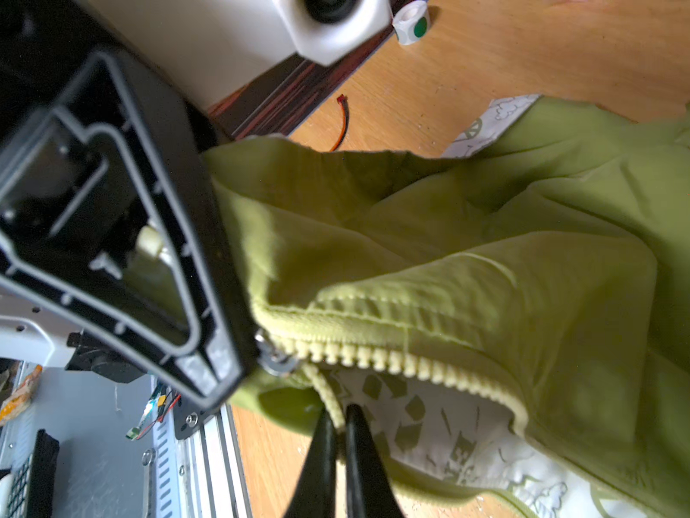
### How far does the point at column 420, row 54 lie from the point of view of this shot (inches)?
approx. 17.7 in

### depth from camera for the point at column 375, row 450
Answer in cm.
approx. 7.0 cm

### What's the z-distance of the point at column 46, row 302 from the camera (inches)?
approx. 2.6 in

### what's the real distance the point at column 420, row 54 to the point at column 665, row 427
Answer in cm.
approx. 48.1 cm

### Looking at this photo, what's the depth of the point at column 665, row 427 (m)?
approx. 0.159 m

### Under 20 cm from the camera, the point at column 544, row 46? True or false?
false

